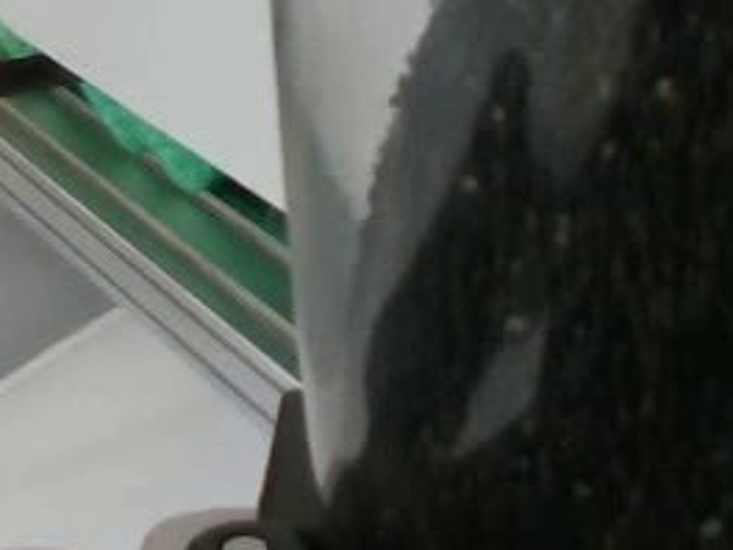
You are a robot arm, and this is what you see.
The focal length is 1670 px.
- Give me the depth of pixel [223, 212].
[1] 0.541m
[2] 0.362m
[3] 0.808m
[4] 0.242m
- [3]
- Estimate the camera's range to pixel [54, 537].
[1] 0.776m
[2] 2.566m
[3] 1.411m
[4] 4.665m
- [1]
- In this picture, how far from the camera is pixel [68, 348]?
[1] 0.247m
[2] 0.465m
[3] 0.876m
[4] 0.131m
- [3]
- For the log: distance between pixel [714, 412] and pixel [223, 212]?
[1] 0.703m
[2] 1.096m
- [1]
